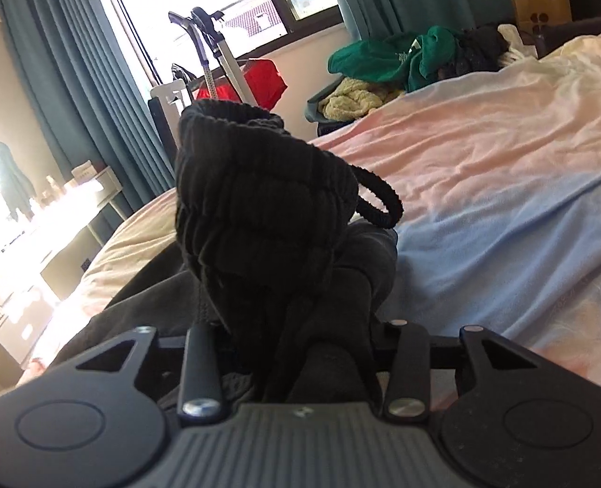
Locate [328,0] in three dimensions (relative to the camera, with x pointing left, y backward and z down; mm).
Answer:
(-141, -1523, -1279)

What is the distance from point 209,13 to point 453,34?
95.6 cm

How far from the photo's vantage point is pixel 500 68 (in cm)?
104.6

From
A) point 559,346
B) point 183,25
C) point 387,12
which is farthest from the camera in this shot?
point 387,12

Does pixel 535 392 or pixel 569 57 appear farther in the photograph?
pixel 569 57

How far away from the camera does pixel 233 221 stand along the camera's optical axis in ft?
0.306

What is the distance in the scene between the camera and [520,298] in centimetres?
21.5

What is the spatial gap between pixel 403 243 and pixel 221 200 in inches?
10.86

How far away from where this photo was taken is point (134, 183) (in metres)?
1.851

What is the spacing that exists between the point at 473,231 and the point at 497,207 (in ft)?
0.149

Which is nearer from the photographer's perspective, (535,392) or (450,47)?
(535,392)

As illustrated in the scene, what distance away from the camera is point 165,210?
65.8cm

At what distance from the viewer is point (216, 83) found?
124.7 cm

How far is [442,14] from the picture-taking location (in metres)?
1.348

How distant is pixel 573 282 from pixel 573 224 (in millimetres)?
76

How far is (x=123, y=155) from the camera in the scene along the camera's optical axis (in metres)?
1.789

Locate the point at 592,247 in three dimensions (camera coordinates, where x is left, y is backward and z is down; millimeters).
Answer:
(-232, -207, 7)

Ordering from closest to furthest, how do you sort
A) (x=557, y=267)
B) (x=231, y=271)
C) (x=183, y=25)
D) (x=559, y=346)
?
(x=231, y=271)
(x=559, y=346)
(x=557, y=267)
(x=183, y=25)

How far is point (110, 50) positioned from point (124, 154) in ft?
2.020

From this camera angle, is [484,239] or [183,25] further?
[183,25]

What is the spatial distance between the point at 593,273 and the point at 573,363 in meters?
0.079

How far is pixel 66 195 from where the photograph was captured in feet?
5.150

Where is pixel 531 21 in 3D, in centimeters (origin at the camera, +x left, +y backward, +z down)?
(-109.0, -112.7, -102.8)
